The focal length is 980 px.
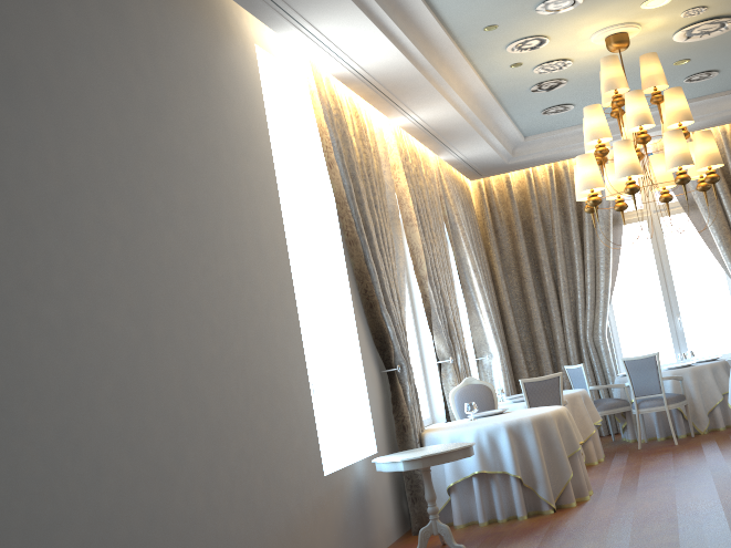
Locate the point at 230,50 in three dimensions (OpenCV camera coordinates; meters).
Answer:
(-0.96, -1.60, 7.01)

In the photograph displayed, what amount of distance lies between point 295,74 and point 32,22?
3926 mm

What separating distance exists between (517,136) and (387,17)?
19.7 ft

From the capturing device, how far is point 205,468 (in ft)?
17.9

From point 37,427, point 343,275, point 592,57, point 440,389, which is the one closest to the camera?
point 37,427

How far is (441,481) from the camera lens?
344 inches

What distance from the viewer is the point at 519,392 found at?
1438 centimetres

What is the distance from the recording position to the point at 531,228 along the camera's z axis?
14717 mm

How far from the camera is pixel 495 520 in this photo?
27.9 ft

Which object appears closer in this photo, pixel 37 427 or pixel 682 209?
pixel 37 427

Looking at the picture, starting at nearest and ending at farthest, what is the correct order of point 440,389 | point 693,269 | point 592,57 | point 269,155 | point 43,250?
point 43,250 < point 269,155 < point 592,57 < point 440,389 < point 693,269

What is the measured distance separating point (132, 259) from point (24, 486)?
147 cm

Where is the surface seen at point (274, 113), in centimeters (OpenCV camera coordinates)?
(-82, -146, 892)

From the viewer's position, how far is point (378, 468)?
25.7ft

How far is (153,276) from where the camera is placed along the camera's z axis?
531 cm

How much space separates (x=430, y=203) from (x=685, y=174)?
3.67 meters

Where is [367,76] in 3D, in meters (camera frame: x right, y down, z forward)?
(0.02, -1.78, 8.81)

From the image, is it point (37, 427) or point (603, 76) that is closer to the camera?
point (37, 427)

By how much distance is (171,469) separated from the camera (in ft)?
16.8

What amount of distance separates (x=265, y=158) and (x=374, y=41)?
4.78 feet

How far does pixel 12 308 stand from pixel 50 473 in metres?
0.70

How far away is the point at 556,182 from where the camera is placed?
14646 mm

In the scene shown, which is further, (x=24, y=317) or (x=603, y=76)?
(x=603, y=76)
